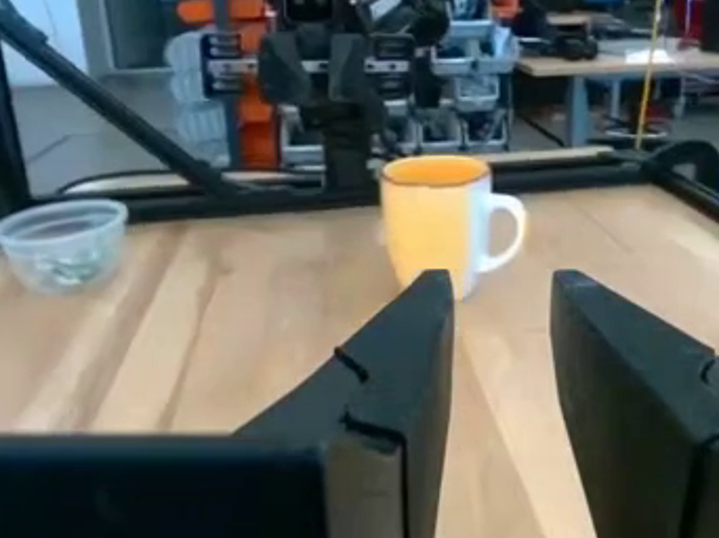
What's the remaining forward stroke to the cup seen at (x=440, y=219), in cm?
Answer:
36.4 centimetres
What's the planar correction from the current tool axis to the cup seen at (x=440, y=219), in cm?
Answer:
0.6 centimetres left; 14.7 centimetres down
